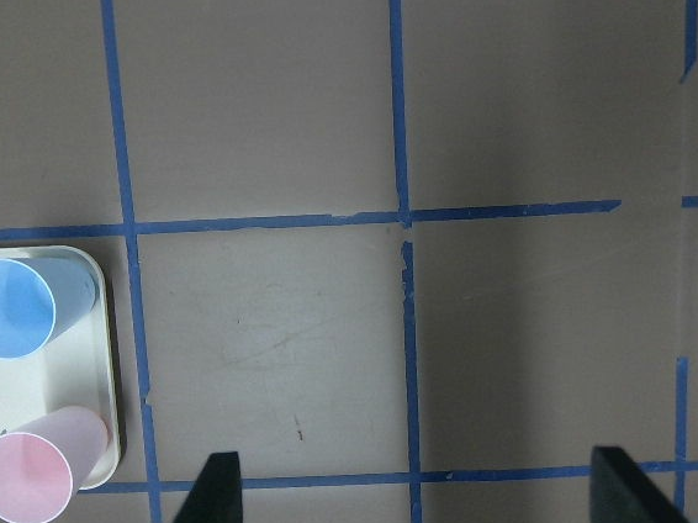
Find the real distance, not the image one, between the spot at pixel 466,180 and the spot at pixel 484,127. Round it.
5 centimeters

Roughly how far is the spot at pixel 255,102 from the spot at pixel 449,111 in the actual scene? Round it.
16 centimeters

Work out how far the spot at pixel 484,127 is from the camera's viewpoint. Round it.
48 centimeters

How far is the spot at pixel 466,180 from where the picture was taken? Round it.
49 centimeters

From the camera, how far is the spot at pixel 458,167? Round it.
49 centimeters

Work out how far the spot at pixel 449,111 is from the camera's viewpoint. Round it.
48 centimeters

Q: distance between the spot at pixel 458,167 and the spot at pixel 27,19? Round it.
38 centimeters

depth of the spot at pixel 181,169
Round it.
50 centimeters

